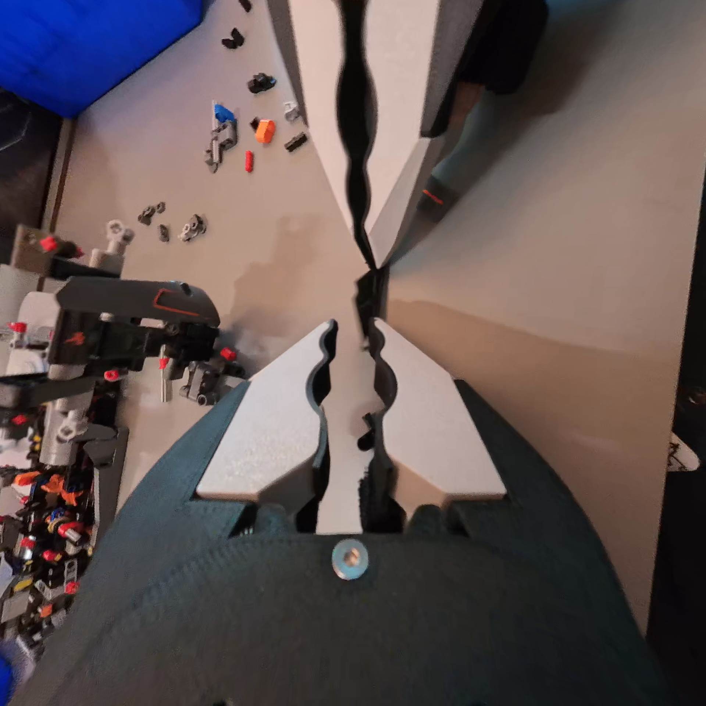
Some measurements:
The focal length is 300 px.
camera to the part-built dark model at <134, 305> distance pls 5.5 in
How far from the camera would you say point <663, 254> is? 4.5 in
how far is it the part-built dark model at <134, 305> to point <663, 254> 8.8 in
is point <246, 120> closer than 20 in to the camera
Return a boolean. True
whether point <406, 502> is farther from the viewer than point <667, 263>
Return a boolean. False
